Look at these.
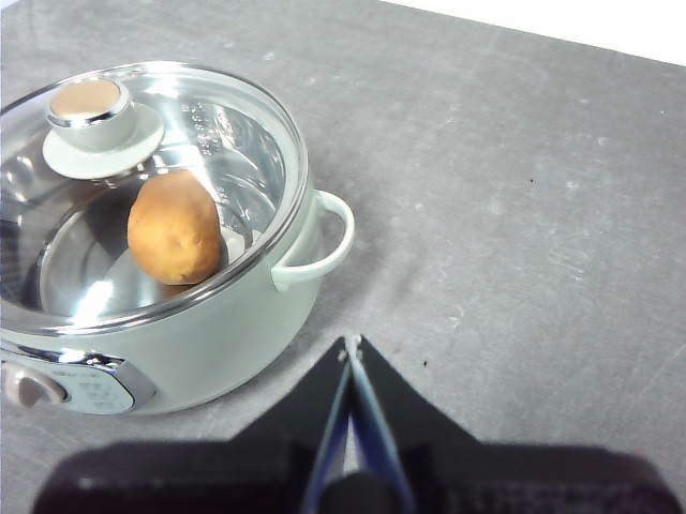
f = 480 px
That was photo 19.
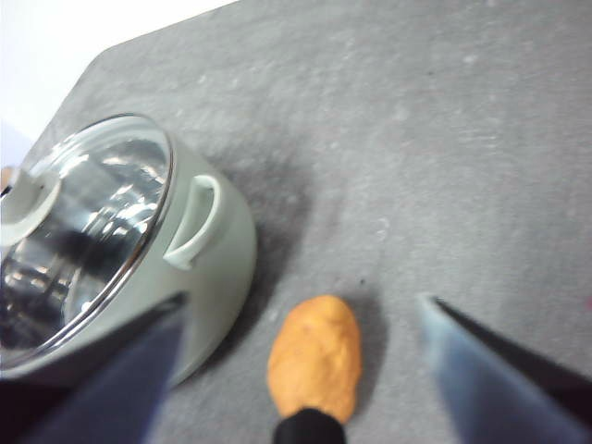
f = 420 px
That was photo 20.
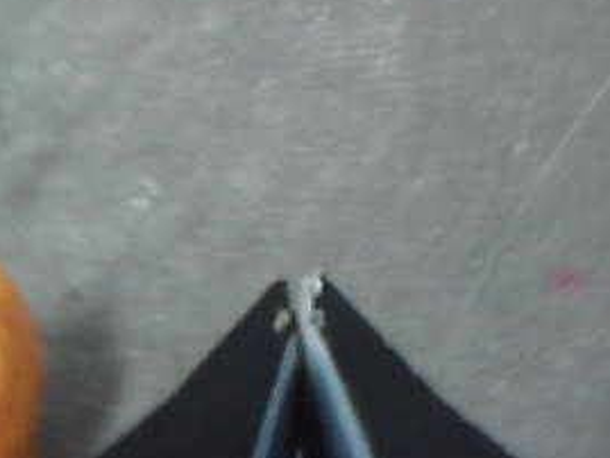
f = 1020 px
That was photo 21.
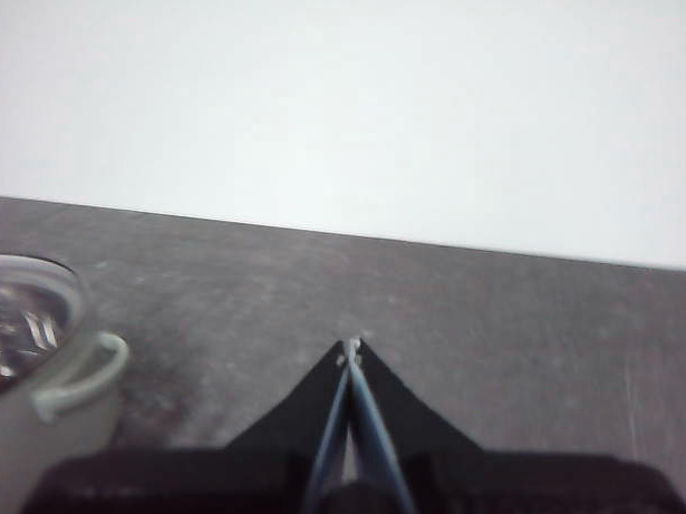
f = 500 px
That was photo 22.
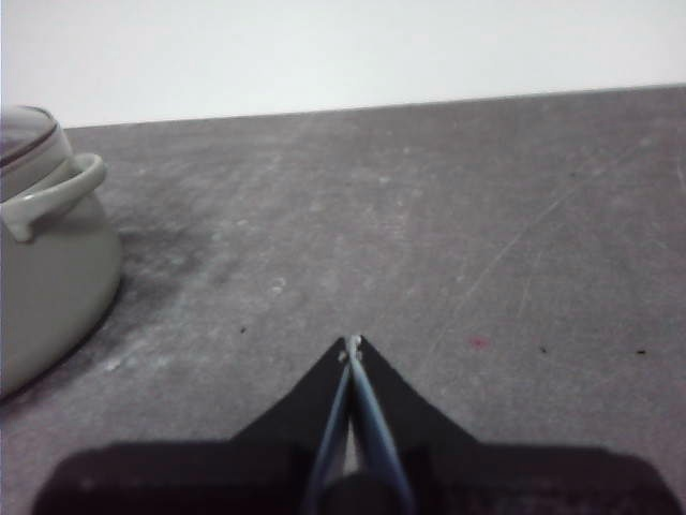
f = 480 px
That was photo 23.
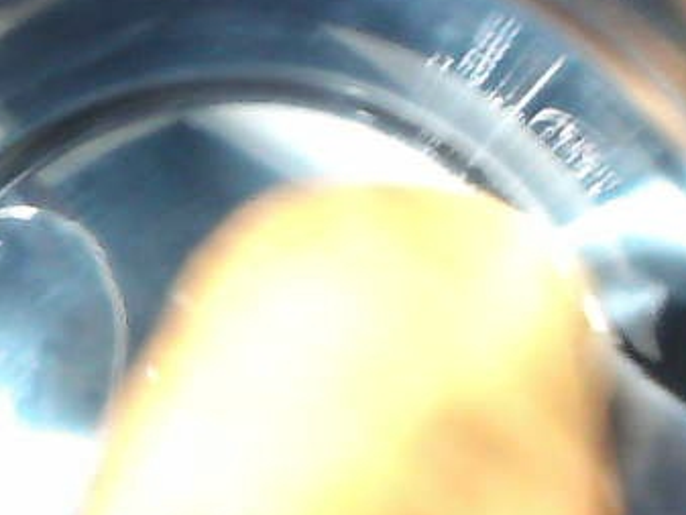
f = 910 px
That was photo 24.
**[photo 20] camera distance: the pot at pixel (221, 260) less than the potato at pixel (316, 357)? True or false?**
false

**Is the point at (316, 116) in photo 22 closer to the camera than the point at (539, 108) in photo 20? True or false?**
false

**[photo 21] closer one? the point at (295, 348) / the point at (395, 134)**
the point at (295, 348)

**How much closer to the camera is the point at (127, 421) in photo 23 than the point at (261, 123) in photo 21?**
0.123 meters

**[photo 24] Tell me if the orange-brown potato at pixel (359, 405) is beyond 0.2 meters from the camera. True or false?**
false

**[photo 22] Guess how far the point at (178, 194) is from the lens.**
0.902 meters

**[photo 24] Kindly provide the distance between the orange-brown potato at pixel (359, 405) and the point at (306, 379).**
0.006 meters

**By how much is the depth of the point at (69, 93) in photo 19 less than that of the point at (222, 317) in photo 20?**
0.075 meters

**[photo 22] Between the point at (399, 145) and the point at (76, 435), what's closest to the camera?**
the point at (76, 435)

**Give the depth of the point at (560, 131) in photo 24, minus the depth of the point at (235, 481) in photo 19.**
0.097 meters

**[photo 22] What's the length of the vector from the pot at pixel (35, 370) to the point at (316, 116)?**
0.562 meters

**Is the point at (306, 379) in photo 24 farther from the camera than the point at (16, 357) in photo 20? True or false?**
false

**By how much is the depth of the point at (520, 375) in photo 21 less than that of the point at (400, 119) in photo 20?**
0.144 meters

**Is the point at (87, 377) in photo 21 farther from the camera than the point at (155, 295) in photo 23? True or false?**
false

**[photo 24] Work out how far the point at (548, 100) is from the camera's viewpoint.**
0.148 meters

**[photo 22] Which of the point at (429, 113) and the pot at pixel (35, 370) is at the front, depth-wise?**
the pot at pixel (35, 370)

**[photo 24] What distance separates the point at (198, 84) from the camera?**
0.160 meters

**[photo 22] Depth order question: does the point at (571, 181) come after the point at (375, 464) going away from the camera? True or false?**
true

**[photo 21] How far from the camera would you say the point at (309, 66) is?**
0.433 meters

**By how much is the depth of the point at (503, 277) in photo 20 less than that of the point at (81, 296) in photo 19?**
0.083 meters

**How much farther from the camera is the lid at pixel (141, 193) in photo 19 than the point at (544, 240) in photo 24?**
0.241 meters

